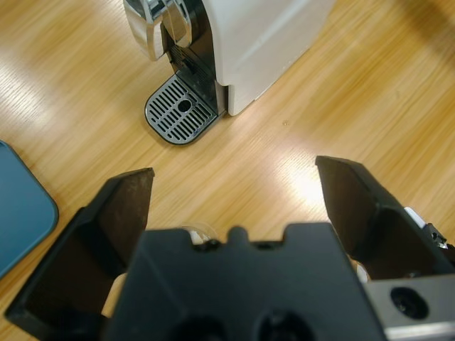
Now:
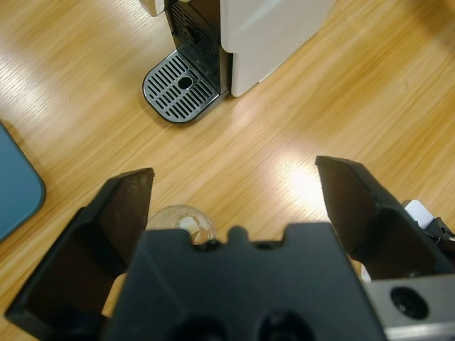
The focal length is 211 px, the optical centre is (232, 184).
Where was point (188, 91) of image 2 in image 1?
[187, 114]
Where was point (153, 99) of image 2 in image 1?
[155, 122]
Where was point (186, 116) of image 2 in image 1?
[187, 138]
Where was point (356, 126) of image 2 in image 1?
[349, 137]
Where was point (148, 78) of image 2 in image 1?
[149, 103]
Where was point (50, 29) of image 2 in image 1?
[52, 55]
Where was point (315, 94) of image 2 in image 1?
[309, 109]
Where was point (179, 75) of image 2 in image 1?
[178, 99]
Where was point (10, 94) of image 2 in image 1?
[18, 121]
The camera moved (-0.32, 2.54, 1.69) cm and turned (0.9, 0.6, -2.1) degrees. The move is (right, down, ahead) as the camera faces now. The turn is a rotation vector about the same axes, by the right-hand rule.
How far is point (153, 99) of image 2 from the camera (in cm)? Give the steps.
Match in image 1: (155, 122)
Lens distortion: small
With the camera's turn undone = (155, 122) rotated by (-0.9, -0.6, 2.1) degrees = (155, 123)
Shift in y = 123 - 99 = 24 px
Pixels from centre = 123 - 184 = -61 px
Depth = (focal length * move down - pixels from centre * move ahead) / shift = (211 * 2.54 - (-61) * 1.69) / 24 = (535.94 - (-103.09)) / 24 = 639.03 / 24 = 26.6 cm
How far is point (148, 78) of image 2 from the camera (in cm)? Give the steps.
Match in image 1: (149, 103)
Lens distortion: small
With the camera's turn undone = (149, 103) rotated by (-0.9, -0.6, 2.1) degrees = (150, 103)
Shift in y = 103 - 78 = 25 px
Pixels from centre = 103 - 184 = -81 px
Depth = (focal length * move down - pixels from centre * move ahead) / shift = (211 * 2.54 - (-81) * 1.69) / 25 = (535.94 - (-136.89)) / 25 = 672.83 / 25 = 26.9 cm
